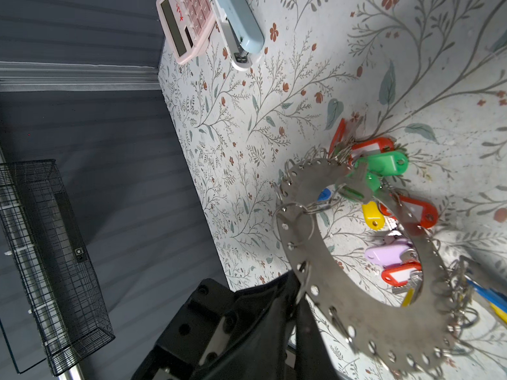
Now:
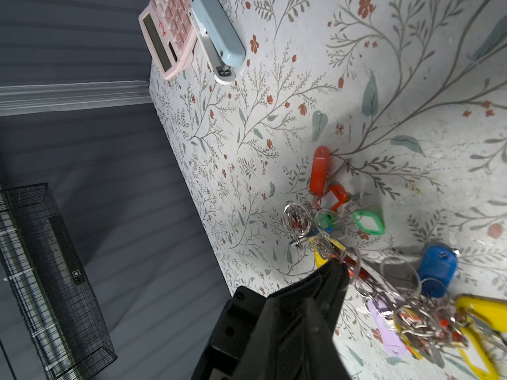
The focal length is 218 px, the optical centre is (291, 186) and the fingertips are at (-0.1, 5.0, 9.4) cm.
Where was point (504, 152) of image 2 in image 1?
out of view
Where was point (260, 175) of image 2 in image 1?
[269, 163]
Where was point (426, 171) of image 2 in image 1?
[437, 158]
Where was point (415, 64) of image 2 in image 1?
[434, 54]
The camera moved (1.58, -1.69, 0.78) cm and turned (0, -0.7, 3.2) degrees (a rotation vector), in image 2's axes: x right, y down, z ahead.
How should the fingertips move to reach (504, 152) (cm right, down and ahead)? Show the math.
Same point in image 1: out of view, so can't triangulate
Estimated depth ≈ 12.9 cm
Right of the camera = (x - centre x) · depth / focal length = (504 - 291) · 12.9 / 218 = 12.6 cm
Down from the camera = (y - centre y) · depth / focal length = (152 - 186) · 12.9 / 218 = -2.0 cm
From the fingertips = (right, down, depth) - fingertips = (12.6, -2.0, 12.9) - (-0.1, 5.0, 9.4) = (12.7, -7.0, 3.5) cm
Between the fingers? no
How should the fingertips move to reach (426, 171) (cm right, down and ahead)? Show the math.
Same point in image 1: (437, 158)
Lens distortion: small
Without the rotation = (437, 158) rotated by (0, 0.7, -3.2) degrees = (439, 150)
Parallax in y = 150 - 171 = -21 px
Pixels from centre = 150 - 186 = -36 px
Depth = (focal length · move down - pixels from centre · move ahead) / parallax = (218 · (-1.69) - (-36) · 0.78) / (-21) = (-368.42 - (-28.08)) / (-21) = -340.34 / (-21) = 16.2 cm
Right of the camera = (x - centre x) · depth / focal length = (426 - 291) · 16.2 / 218 = 10.0 cm
Down from the camera = (y - centre y) · depth / focal length = (171 - 186) · 16.2 / 218 = -1.1 cm
From the fingertips = (right, down, depth) - fingertips = (10.0, -1.1, 16.2) - (-0.1, 5.0, 9.4) = (10.1, -6.1, 6.8) cm
Between the fingers? no
